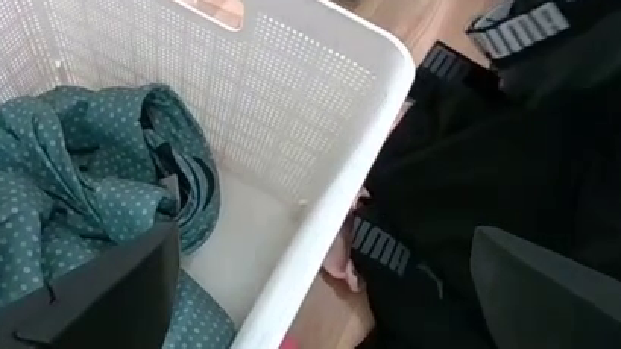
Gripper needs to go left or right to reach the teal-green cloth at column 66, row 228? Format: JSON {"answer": "left"}
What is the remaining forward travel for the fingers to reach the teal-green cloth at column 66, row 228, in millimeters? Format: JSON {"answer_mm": 215}
